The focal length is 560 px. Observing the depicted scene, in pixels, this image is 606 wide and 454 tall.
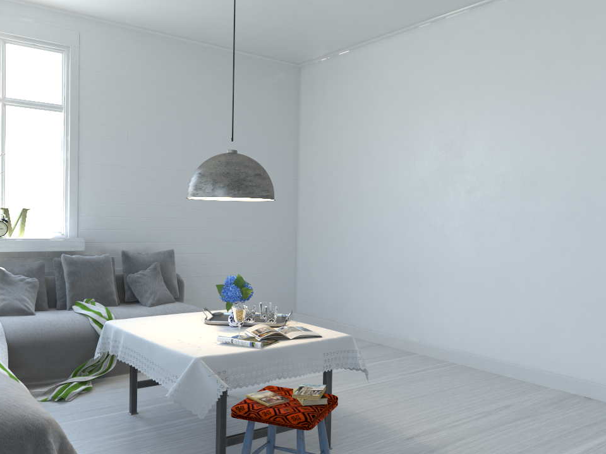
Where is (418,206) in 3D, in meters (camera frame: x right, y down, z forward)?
(1.29, -0.23, 6.28)

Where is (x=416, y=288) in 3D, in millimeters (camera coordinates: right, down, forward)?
(1276, 695, 6287)

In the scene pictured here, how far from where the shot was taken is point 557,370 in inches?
197

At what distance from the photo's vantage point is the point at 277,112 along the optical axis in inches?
309

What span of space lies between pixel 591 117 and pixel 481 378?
2.53 metres

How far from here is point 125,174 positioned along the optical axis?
6.53m

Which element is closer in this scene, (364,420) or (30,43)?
(364,420)

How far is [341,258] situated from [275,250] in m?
1.06

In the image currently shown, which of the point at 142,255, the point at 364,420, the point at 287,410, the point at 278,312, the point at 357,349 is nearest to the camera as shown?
the point at 287,410

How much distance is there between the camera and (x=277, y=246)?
310 inches

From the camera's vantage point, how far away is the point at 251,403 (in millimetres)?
2704

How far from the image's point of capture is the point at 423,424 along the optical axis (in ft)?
13.2

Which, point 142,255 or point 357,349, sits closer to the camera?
point 357,349

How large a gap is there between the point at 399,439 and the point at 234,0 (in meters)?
3.13

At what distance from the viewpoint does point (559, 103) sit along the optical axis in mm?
5020

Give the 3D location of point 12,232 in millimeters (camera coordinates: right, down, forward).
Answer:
(-2973, 52, 5701)

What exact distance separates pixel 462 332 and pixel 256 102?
13.2 feet

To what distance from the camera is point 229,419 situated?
4033 mm

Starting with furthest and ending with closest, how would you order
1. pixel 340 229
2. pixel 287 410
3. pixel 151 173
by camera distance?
pixel 340 229 > pixel 151 173 > pixel 287 410

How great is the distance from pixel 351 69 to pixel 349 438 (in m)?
4.86

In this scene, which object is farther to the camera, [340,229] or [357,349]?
[340,229]

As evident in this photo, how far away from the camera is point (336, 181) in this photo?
7.38m

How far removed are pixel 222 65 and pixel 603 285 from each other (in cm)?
509
